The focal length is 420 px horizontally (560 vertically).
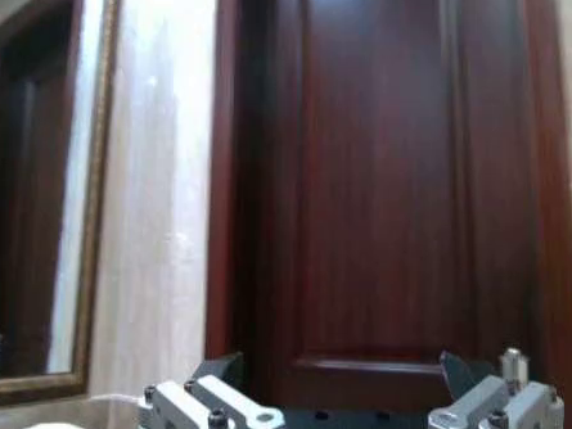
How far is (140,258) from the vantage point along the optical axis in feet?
4.024

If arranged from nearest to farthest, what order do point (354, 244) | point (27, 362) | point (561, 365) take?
point (561, 365), point (354, 244), point (27, 362)

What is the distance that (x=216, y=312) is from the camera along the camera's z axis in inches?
40.21

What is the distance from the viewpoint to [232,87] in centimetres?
111.5

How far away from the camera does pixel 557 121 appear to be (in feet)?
2.044

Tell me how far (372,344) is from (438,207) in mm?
261

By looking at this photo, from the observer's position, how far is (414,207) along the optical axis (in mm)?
869

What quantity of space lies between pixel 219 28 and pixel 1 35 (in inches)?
50.24

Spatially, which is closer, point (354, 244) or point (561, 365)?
point (561, 365)

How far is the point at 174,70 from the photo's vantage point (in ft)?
4.183

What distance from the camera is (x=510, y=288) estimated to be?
727 mm

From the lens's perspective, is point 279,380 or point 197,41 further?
point 197,41

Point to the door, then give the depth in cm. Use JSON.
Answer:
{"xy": [382, 157], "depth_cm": 93.1}

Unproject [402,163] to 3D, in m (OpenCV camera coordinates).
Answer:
(0.256, -0.083, 0.898)

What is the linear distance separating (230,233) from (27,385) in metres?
0.555

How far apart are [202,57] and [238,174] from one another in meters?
0.297

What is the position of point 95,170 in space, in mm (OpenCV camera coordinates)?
(-550, -96, 1262)

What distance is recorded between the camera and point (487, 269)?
75.9 centimetres
